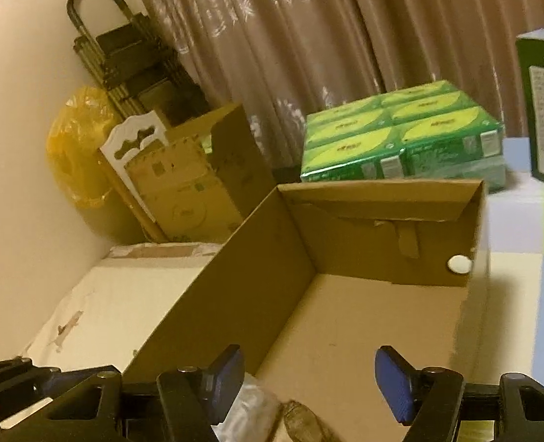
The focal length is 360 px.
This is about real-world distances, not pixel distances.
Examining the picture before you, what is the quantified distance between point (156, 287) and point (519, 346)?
107.9 cm

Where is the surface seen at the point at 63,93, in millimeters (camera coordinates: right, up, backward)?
(-929, 588, -1379)

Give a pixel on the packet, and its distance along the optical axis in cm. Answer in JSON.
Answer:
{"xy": [247, 417], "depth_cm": 25.4}

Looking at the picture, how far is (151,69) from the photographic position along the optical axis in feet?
5.528

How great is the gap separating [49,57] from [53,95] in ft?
0.613

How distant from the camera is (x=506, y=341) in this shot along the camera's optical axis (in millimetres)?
267

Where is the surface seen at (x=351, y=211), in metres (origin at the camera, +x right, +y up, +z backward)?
(0.075, 0.009, -0.348)

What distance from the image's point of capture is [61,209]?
1.398 meters

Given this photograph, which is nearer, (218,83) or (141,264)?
(141,264)

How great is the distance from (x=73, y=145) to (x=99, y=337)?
0.718 m

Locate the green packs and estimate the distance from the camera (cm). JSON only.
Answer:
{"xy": [399, 137], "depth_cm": 44.6}

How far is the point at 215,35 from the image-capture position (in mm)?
1584

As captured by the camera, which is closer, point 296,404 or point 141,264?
point 296,404

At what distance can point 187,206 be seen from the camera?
48.47 inches

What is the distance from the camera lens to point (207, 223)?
1.242 m

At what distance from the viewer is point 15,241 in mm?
1225

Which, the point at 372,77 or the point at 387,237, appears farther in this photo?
the point at 372,77

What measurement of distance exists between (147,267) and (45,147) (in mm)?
708

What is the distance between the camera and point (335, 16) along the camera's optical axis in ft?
4.276

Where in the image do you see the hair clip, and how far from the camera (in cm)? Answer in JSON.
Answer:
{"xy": [311, 431], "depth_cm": 26.3}
